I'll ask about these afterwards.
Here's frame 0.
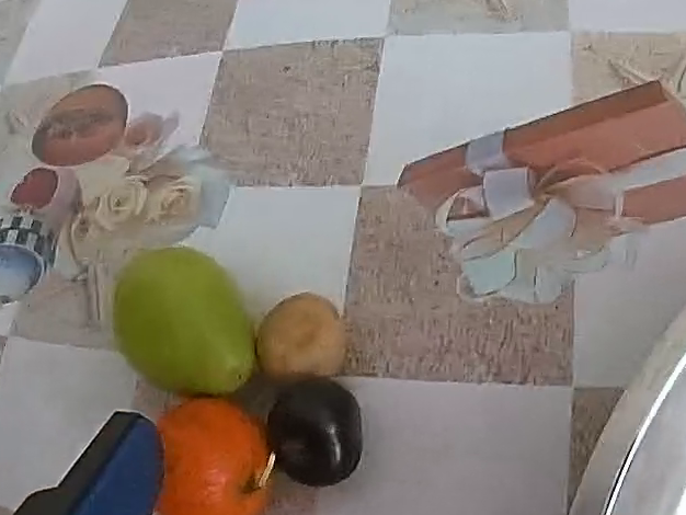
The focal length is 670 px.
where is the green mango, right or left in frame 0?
left

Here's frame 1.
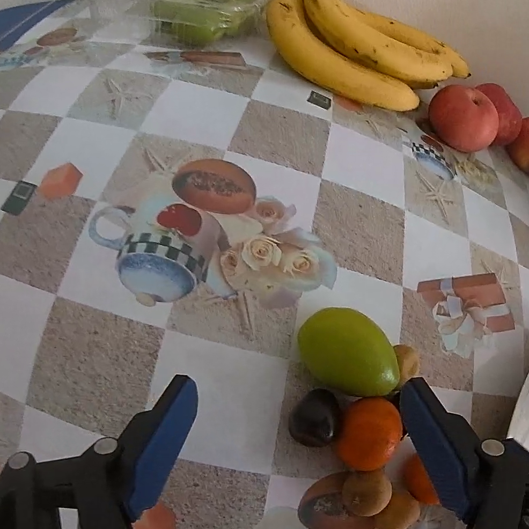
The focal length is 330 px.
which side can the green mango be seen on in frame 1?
right

